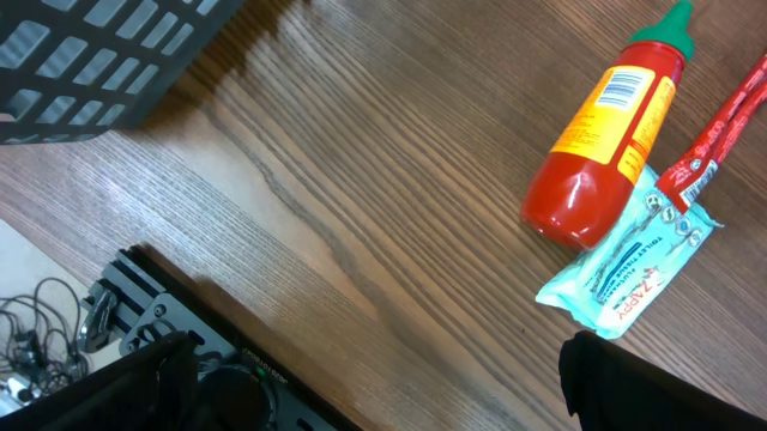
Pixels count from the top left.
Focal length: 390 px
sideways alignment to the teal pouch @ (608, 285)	right 164 millimeters
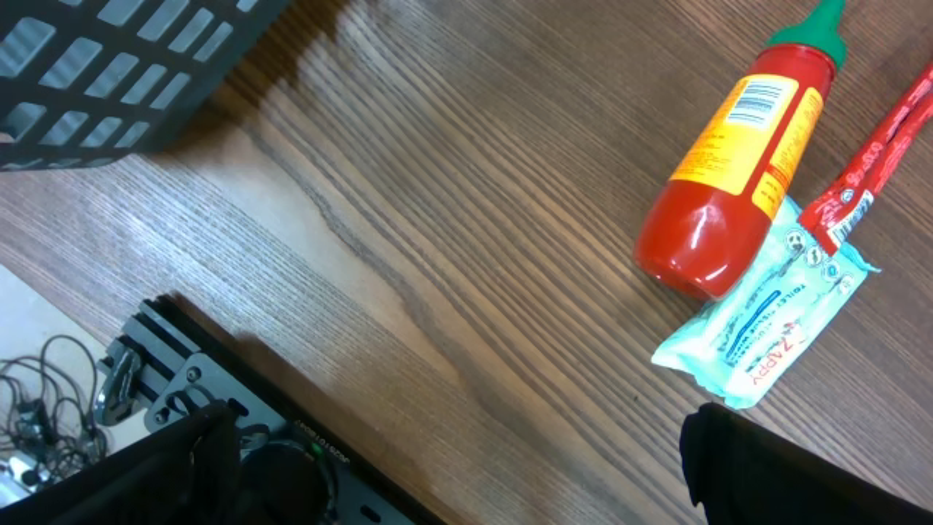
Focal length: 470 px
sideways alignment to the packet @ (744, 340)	right 167 millimeters
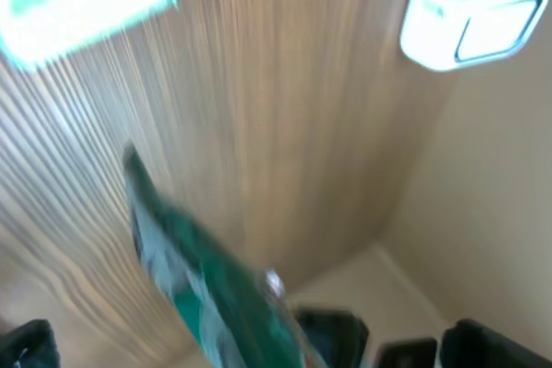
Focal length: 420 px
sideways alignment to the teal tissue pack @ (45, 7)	left 124 millimeters
